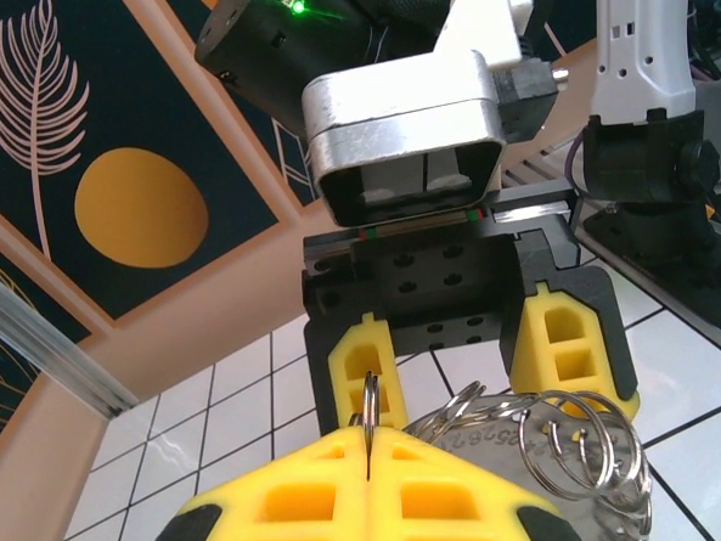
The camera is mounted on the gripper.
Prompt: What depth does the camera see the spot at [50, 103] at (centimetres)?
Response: It's roughly 60.0 centimetres from the lens.

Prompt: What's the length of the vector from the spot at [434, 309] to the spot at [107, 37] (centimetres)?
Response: Roughly 59.4 centimetres.

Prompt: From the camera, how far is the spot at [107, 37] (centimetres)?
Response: 57.7 centimetres.

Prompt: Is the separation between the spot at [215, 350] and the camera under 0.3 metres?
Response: no

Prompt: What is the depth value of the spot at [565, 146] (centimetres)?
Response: Roughly 70.0 centimetres.

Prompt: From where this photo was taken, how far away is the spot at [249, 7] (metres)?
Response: Around 0.164 metres.

